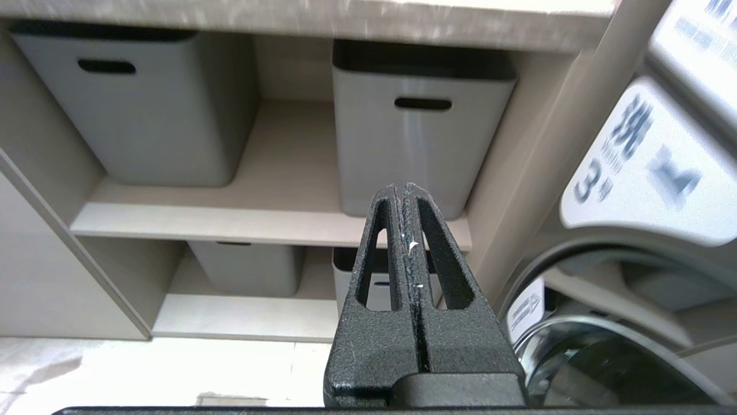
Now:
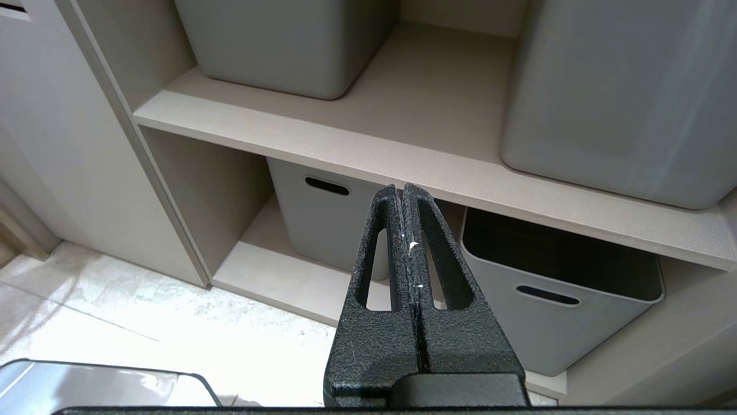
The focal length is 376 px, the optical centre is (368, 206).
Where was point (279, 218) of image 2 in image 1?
[197, 265]
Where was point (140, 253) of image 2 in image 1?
[79, 327]
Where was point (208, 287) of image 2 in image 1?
[149, 338]
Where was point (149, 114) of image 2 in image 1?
[83, 227]
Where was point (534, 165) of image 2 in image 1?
[360, 212]
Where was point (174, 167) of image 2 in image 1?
[105, 255]
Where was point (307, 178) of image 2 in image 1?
[217, 241]
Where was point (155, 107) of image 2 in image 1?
[86, 219]
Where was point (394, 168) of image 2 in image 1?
[275, 231]
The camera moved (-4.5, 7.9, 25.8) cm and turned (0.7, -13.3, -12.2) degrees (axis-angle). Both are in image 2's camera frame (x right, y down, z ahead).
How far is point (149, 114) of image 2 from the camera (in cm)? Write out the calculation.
In image 1: (83, 227)
Lens distortion: small
Corrected for the turn = (83, 227) rotated by (-0.7, 13.3, 12.2) degrees = (202, 184)
Disparity in y = 184 - 114 = 70 px
Pixels from centre = 184 - 206 = -22 px
Depth = (focal length * move down - pixels from centre * move ahead) / disparity = (376 * 7.9 - (-22) * 25.8) / 70 = (2970.4 - (-567.6)) / 70 = 3538 / 70 = 50.5 cm
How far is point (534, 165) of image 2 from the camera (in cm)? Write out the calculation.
In image 1: (360, 212)
Lens distortion: small
Corrected for the turn = (360, 212) rotated by (-0.7, 13.3, 12.2) degrees = (446, 224)
Disparity in x = 446 - 534 = -88 px
Pixels from centre = 446 - 368 = 78 px
Depth = (focal length * move right - pixels from centre * move ahead) / disparity = (376 * (-4.5) - 78 * 25.8) / (-88) = (-1692 - 2012.4) / (-88) = -3704.4 / (-88) = 42.1 cm
